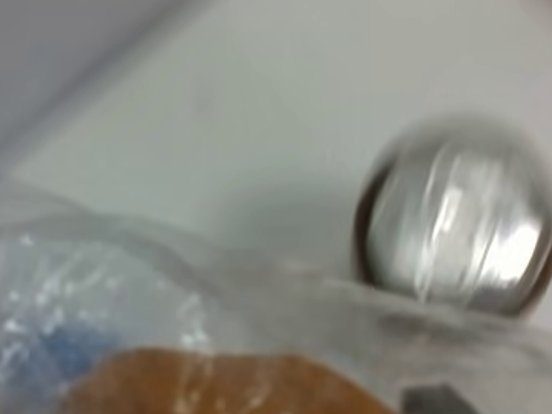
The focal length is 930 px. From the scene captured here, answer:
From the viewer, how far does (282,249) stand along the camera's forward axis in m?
0.395

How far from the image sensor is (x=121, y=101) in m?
0.412

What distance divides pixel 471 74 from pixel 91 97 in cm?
16.8

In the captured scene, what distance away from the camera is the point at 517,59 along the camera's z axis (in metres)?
0.413

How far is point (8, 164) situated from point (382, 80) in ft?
0.556

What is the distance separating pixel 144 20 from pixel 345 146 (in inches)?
4.08

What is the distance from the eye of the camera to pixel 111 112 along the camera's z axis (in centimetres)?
41.1

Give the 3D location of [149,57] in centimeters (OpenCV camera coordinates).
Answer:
(-5.7, -6.7, 41.6)

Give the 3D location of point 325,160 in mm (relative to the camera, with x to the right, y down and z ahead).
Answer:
(22, -20, 403)

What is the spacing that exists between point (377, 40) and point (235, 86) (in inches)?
2.60

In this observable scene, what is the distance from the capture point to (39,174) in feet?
1.335

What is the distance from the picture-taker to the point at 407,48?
414 millimetres

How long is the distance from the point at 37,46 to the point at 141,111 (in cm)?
5.7

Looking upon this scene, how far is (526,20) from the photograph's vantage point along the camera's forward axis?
0.418 meters

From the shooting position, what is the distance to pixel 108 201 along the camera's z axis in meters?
0.402

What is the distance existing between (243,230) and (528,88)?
0.138m

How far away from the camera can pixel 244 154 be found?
0.405 metres

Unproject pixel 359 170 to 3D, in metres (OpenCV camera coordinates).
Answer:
(0.036, -0.015, 0.402)
